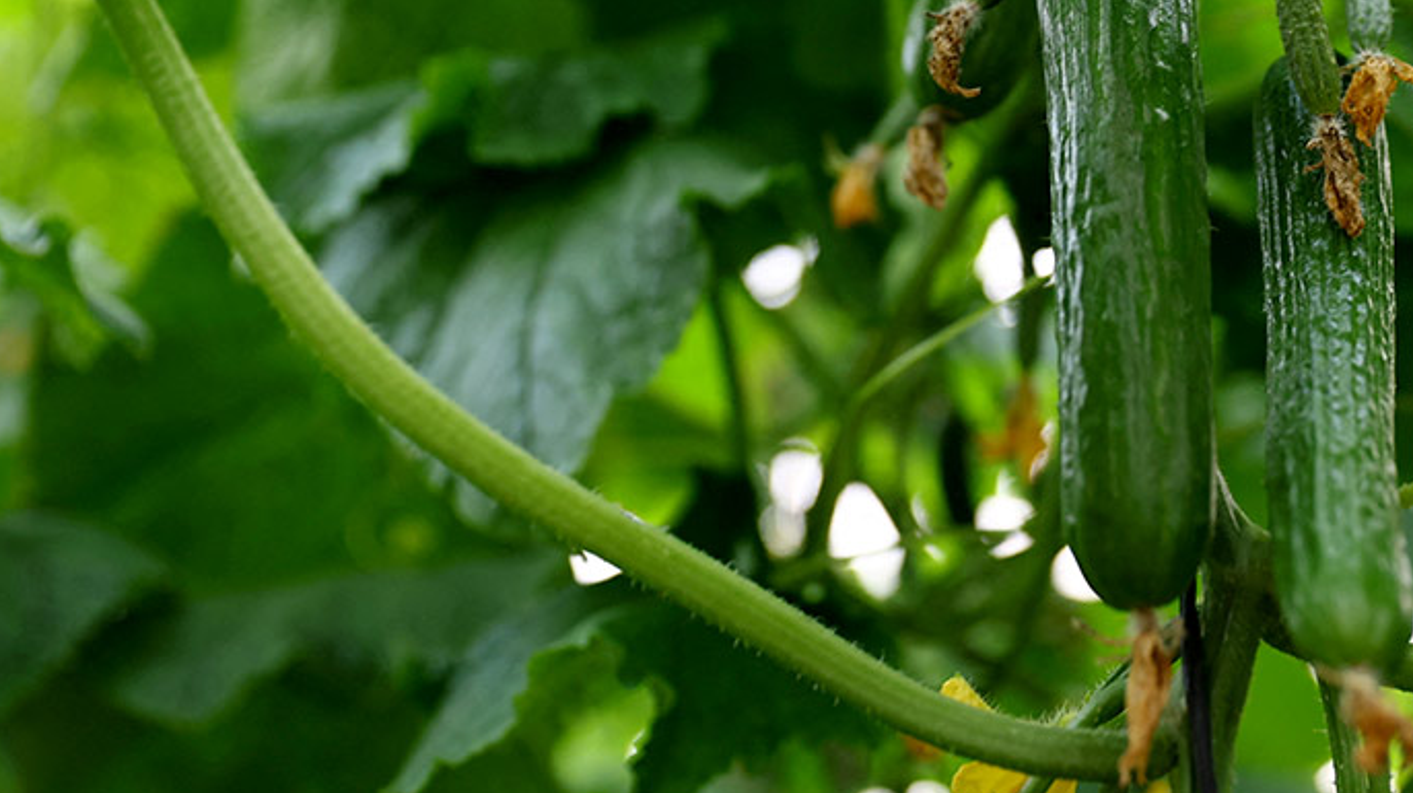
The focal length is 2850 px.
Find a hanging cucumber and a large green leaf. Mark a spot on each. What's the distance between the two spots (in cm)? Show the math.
Hanging cucumber: pixel (1127, 231), depth ≈ 47.1 cm
Large green leaf: pixel (480, 108), depth ≈ 71.2 cm
Gap in the image plane ≈ 15.7 cm
Depth gap = 71.2 - 47.1 = 24.1 cm
Total distance = √(gap in the image plane² + depth gap²) = √(15.7² + 24.1²) = 28.8 cm
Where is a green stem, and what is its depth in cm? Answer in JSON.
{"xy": [423, 396], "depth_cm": 51.6}
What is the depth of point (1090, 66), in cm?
48.4
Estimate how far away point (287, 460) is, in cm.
89.0
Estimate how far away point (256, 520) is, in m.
0.882
